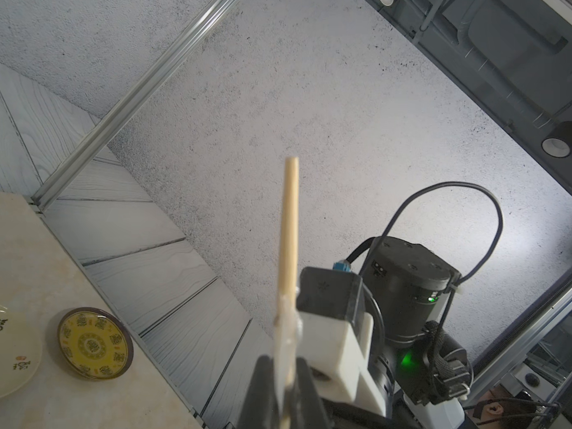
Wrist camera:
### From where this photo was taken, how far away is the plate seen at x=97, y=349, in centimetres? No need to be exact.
~51 cm.

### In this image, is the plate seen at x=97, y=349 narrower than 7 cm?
No.

